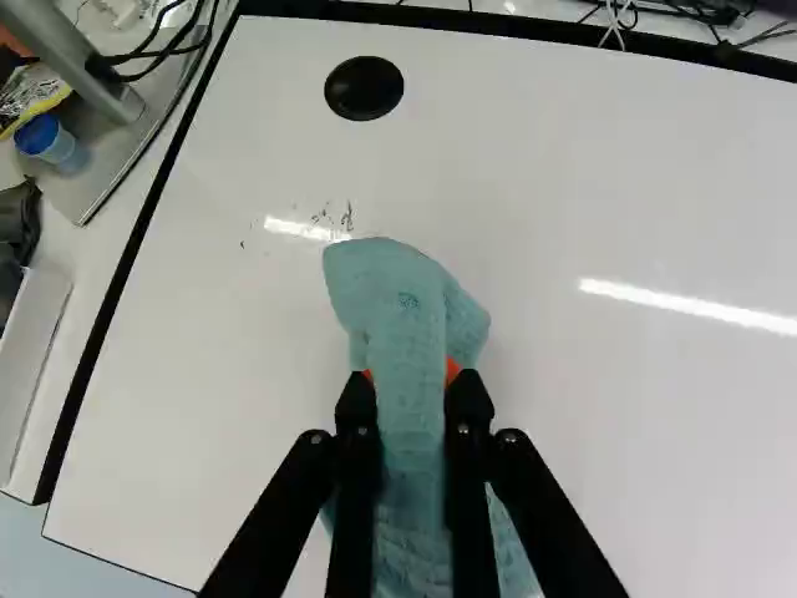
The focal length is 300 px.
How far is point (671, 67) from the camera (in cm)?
31.7
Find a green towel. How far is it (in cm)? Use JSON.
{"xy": [406, 313], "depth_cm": 12.0}
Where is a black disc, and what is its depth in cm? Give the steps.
Pixel: (363, 90)
Opposite edges: (324, 89), (404, 89)
Size in pixels = 404 − 324 = 80 px
Physical size ≈ 9.0 cm
Depth = focal length × physical size ÷ size in pixels = 300 × 9.0 ÷ 80 = 33.8 cm
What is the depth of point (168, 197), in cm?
31.0
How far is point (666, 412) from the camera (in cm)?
24.4
